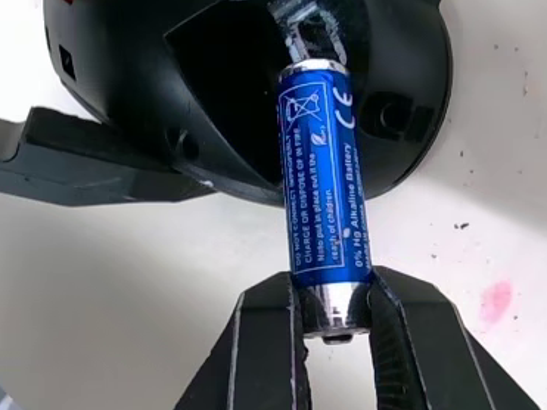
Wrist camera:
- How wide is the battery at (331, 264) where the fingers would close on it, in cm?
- About 1.4cm
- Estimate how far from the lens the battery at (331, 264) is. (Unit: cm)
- About 9.6cm
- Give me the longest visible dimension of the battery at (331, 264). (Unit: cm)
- About 5.1cm
